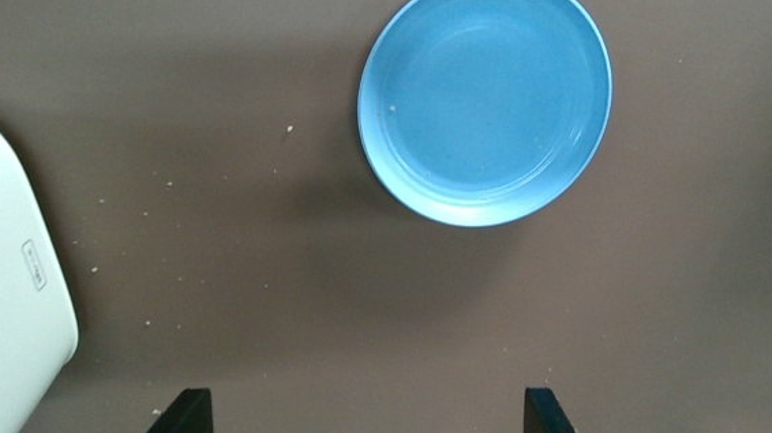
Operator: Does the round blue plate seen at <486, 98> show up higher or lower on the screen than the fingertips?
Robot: In the image, the round blue plate seen at <486, 98> appears higher than the fingertips.
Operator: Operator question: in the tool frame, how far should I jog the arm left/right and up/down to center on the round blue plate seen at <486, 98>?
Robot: Shift 7.5 cm right and 11.9 cm up.
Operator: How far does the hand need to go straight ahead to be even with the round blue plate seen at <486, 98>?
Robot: Close to 26.6 cm.
